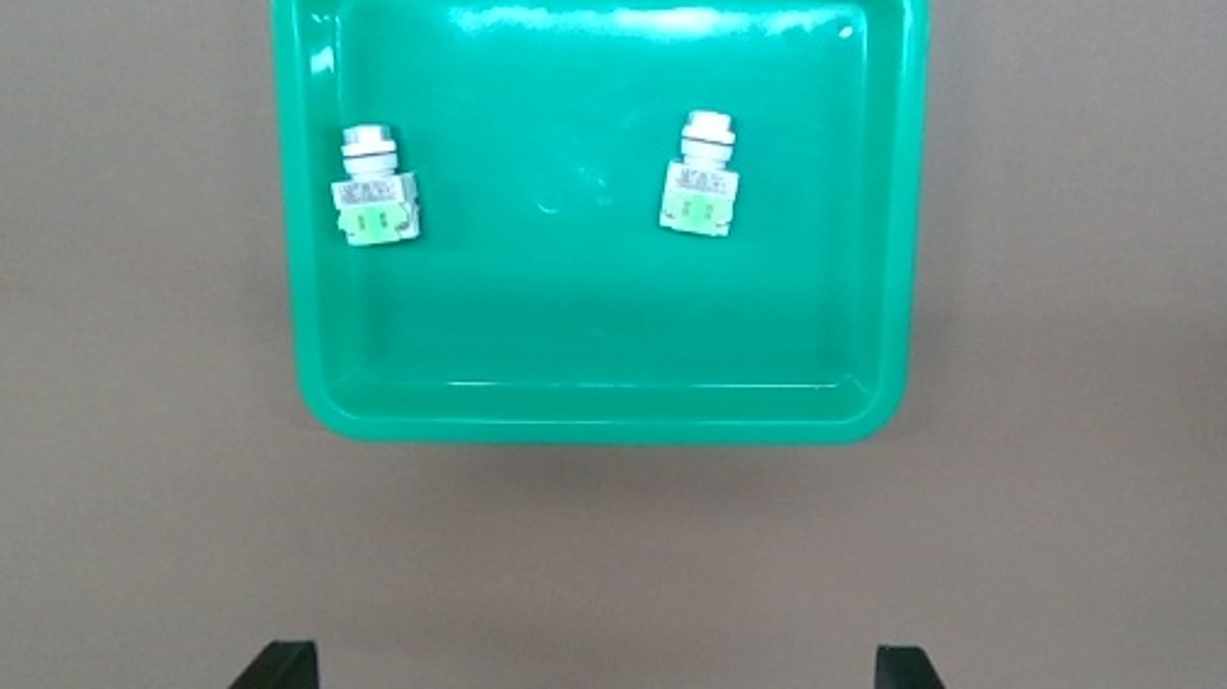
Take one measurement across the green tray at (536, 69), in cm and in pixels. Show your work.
True size ≈ 33.0 cm
Opposite edges: (284, 187), (916, 194)
Size in pixels = √((916 − 284)² + (194 − 187)²) = 632 px
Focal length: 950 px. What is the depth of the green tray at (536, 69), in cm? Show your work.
Depth = focal length × true size / size in pixels = 950 × 33.0 / 632 = 49.6 cm
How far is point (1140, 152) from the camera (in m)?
0.52
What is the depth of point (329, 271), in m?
0.51
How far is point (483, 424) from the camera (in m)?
0.52
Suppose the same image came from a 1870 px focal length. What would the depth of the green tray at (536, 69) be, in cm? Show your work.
Depth = focal length × true size / size in pixels = 1870 × 33.0 / 632 = 97.6 cm
